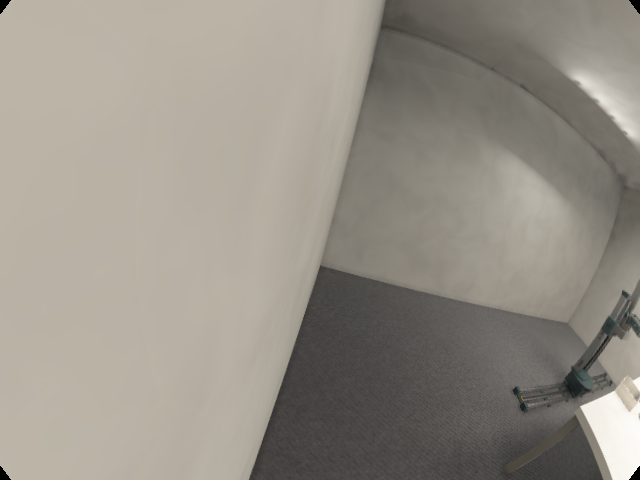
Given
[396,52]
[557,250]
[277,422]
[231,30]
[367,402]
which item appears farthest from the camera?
[557,250]

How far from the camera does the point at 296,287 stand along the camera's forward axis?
0.652 meters

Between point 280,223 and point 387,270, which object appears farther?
point 387,270

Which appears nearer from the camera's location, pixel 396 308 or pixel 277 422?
pixel 277 422

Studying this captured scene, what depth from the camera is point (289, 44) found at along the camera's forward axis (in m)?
0.121

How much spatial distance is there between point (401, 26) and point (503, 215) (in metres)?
2.530

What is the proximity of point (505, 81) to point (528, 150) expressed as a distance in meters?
0.905

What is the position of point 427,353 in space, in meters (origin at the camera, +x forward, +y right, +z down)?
(1.797, 0.965, 1.018)

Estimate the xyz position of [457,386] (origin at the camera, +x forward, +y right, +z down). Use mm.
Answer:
(1446, 1131, 1205)

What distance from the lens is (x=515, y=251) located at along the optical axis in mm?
2450

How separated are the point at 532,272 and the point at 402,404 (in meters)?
2.955

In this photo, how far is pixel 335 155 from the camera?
745 mm

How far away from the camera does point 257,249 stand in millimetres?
203

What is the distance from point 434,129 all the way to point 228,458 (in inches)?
111.58

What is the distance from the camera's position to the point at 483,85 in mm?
1846

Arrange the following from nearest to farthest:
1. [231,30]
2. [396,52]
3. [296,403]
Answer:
[231,30]
[296,403]
[396,52]

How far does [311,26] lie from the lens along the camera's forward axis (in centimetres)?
14.1

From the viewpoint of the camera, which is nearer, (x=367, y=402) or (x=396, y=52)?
(x=367, y=402)

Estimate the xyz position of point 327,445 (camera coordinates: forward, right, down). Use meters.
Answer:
(0.953, 0.041, 1.133)

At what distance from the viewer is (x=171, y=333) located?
0.298 ft

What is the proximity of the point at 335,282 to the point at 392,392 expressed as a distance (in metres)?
1.430

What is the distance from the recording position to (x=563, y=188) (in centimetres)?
200.0

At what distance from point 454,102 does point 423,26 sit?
0.917m
